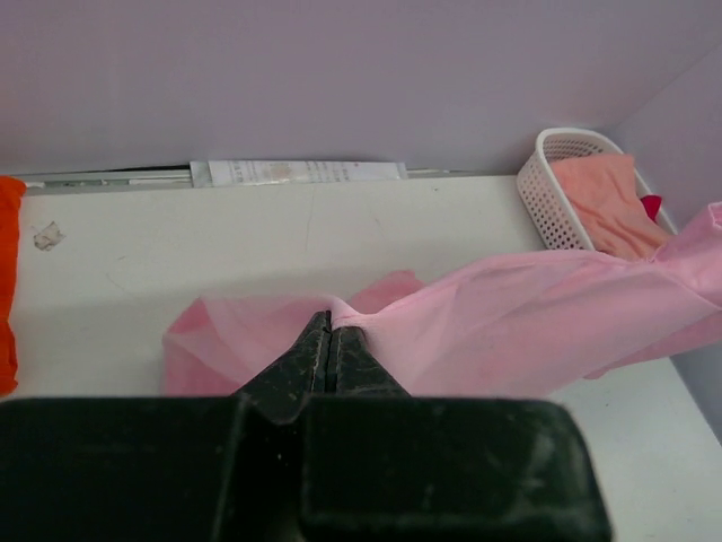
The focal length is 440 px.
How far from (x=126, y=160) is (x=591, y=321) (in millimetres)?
504

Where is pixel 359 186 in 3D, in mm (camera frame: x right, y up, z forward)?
(10, 125, 628)

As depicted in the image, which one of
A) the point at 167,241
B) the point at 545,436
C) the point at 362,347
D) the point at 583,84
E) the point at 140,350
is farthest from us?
the point at 583,84

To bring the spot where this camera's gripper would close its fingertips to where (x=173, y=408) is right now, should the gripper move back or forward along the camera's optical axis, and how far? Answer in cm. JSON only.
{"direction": "back", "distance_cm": 11.5}

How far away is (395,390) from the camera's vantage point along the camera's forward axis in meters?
0.084

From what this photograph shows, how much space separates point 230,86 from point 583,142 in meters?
0.625

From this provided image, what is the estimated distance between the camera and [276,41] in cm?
43.5

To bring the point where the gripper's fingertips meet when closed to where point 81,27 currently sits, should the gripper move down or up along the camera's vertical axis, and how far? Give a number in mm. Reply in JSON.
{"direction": "up", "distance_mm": 220}

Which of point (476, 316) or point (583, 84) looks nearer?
point (476, 316)

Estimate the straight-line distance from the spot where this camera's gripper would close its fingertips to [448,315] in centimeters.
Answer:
8.4

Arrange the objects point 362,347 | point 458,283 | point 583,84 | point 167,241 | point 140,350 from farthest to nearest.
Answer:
point 583,84 → point 167,241 → point 140,350 → point 458,283 → point 362,347

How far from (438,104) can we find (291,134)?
0.673ft

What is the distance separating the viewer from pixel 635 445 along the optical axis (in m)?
0.613

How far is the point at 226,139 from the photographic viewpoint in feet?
1.762

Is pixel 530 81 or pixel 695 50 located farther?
pixel 695 50

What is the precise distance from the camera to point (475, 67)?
0.557 metres

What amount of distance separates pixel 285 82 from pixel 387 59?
0.393 feet

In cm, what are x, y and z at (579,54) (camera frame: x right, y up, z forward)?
(30.8, 30.0, 59.6)

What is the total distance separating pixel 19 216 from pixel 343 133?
1.251ft

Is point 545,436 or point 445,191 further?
point 445,191

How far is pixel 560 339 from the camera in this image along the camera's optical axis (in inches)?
8.99

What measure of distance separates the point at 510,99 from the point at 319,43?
0.323m

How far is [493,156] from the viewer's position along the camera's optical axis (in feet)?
2.540

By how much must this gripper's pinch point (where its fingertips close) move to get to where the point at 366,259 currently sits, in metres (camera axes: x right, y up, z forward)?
(0.023, 0.038, 0.427)

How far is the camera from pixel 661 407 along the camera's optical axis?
0.668 metres

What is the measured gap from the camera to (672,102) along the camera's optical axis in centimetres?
72.8

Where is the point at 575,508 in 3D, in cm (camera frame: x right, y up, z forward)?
(1.5, -1.6, 2.9)
